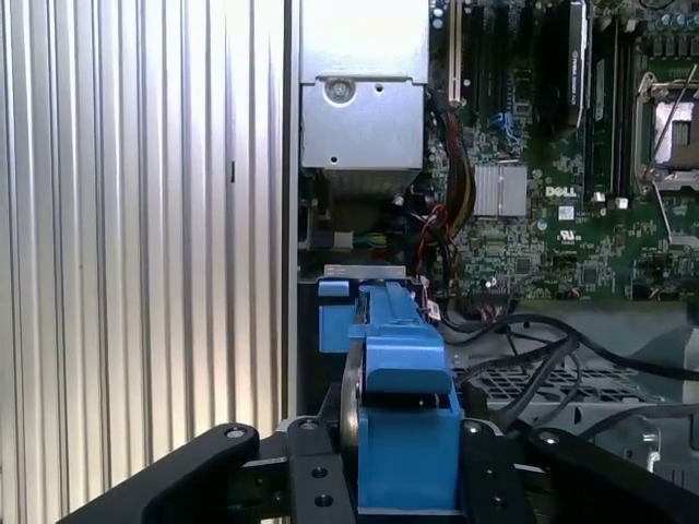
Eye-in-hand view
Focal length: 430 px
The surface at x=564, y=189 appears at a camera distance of 36.7cm.
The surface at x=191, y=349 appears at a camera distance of 39.0cm.
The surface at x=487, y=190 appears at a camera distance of 36.2cm.
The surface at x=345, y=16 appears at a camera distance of 21.8cm.
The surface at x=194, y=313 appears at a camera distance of 38.9cm.
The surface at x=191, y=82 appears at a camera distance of 38.6cm.
